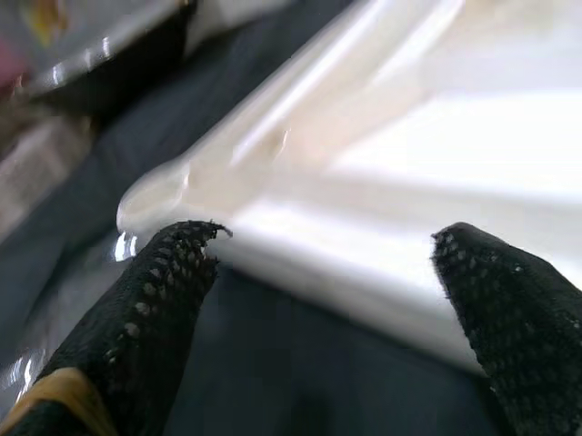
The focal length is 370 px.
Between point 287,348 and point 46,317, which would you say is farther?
point 46,317

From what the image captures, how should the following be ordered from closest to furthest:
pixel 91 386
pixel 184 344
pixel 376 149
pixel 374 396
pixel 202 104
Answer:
pixel 91 386 < pixel 184 344 < pixel 374 396 < pixel 376 149 < pixel 202 104

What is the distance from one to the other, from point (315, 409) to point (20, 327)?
0.653 feet

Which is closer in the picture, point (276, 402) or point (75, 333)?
point (75, 333)

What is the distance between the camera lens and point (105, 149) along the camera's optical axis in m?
0.388

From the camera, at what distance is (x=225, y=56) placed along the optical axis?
0.449 m

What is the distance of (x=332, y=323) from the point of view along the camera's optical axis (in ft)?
0.493

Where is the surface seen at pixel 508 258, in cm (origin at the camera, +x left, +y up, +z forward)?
(-4.4, -0.9, 7.4)

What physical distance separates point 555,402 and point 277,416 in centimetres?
9.8

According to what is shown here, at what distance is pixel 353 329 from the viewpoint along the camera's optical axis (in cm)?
14.5

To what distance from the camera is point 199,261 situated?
8.8cm

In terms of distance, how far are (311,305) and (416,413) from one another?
0.058 m

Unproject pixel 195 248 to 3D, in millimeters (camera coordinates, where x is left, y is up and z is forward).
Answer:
(23, -8, 87)

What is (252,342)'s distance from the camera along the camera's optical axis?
159mm

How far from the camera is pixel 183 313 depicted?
0.077 meters

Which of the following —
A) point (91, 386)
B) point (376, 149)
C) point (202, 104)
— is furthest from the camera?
point (202, 104)

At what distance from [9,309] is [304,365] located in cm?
21.6

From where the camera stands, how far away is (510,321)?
0.071 m

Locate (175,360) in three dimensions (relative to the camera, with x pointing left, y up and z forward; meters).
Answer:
(0.023, -0.029, 0.072)

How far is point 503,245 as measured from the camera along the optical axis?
7.9cm

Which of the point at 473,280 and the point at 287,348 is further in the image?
the point at 287,348

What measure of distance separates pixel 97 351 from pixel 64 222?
29.2 centimetres
